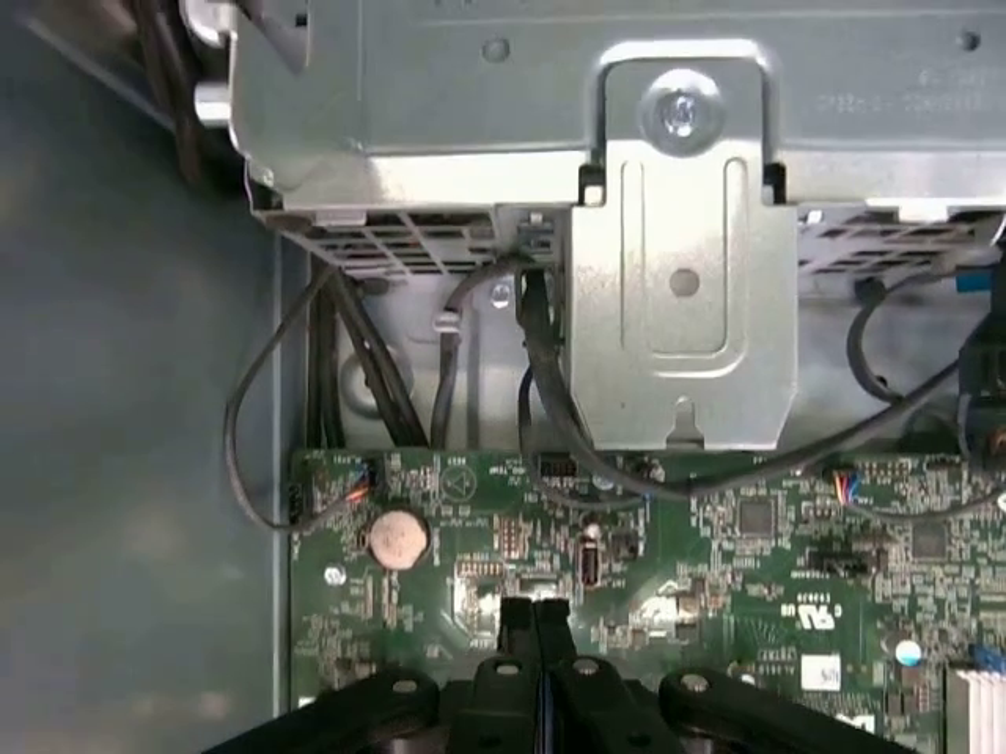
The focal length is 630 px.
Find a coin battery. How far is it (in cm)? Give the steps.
Pixel: (396, 539)
Endpoints: (377, 562), (417, 517)
Apparent size = √((417 − 377)² + (562 − 517)²) = 60 px
Actual size ≈ 2.1 cm
Depth = focal length × actual size ÷ apparent size = 630 × 2.1 ÷ 60 = 22.1 cm
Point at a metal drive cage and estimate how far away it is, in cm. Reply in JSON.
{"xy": [684, 300], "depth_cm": 13.3}
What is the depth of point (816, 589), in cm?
21.1
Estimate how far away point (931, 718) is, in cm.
20.9
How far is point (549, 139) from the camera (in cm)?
13.6
